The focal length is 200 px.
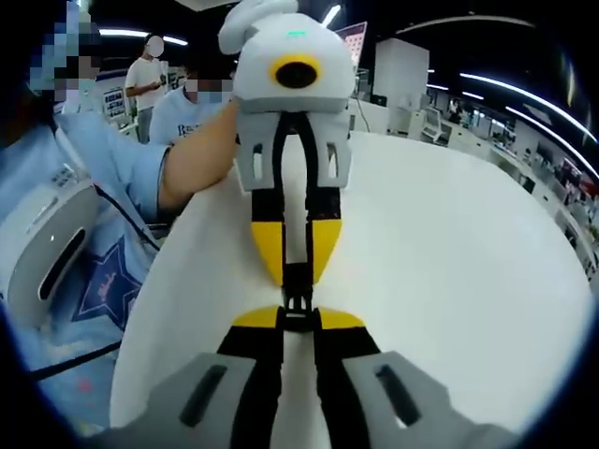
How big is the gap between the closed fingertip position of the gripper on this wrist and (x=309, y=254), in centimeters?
3.6

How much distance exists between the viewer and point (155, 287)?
0.424ft

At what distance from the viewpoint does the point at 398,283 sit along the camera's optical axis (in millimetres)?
144

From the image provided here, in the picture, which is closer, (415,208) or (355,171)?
(415,208)

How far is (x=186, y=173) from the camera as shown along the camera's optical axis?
9.02 inches

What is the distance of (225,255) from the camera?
6.43 inches

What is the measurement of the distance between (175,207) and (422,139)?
3823 millimetres

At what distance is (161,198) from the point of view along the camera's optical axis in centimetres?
24.1

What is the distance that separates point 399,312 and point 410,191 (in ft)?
0.678

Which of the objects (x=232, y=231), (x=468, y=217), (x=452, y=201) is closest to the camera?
(x=232, y=231)

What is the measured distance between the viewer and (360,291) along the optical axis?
0.460 ft

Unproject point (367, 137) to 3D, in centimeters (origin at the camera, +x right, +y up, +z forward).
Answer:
(19.2, 24.7, 50.4)

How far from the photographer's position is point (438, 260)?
0.530ft

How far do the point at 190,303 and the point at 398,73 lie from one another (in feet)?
17.120

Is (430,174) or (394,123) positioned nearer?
(430,174)

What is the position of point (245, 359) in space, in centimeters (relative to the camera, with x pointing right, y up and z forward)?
(-2.0, -5.0, 5.7)

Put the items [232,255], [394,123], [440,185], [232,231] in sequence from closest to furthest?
[232,255], [232,231], [440,185], [394,123]

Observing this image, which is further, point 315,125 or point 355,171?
point 355,171

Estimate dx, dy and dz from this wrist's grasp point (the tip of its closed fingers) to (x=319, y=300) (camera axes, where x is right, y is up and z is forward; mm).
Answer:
(3, -1, 7)

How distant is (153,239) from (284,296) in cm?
23.1

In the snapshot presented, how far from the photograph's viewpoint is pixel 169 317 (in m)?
0.112

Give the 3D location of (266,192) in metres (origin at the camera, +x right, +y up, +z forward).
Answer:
(-0.023, 0.022, 0.135)

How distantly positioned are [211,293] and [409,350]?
0.151 m

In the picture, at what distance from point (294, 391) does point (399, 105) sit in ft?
16.674

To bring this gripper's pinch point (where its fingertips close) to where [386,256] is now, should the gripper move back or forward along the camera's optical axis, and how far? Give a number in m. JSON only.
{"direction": "forward", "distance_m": 0.040}

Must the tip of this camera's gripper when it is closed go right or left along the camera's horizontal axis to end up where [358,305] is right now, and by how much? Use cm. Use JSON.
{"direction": "right", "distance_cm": 3.2}

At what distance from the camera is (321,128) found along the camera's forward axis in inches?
4.87
